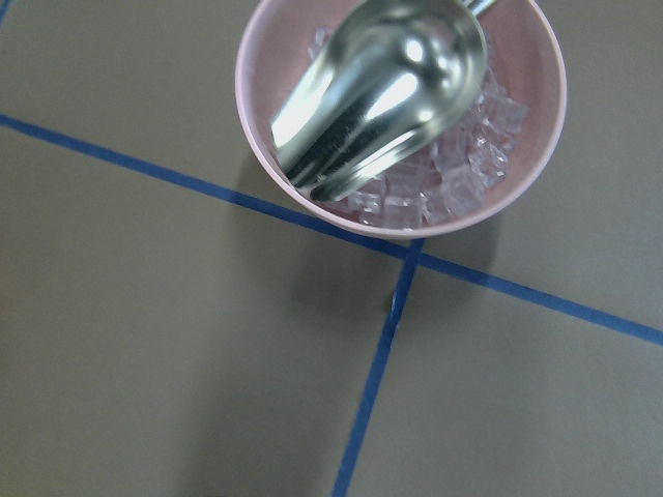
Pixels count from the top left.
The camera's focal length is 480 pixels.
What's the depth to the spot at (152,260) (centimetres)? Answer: The range from the camera to the spot at (152,260) is 36.9 cm.
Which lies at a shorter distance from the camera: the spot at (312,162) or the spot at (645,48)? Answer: Between the spot at (312,162) and the spot at (645,48), the one that comes first in depth is the spot at (312,162).
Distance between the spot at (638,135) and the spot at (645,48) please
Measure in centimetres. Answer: The distance of the spot at (638,135) from the spot at (645,48) is about 8.1 cm.
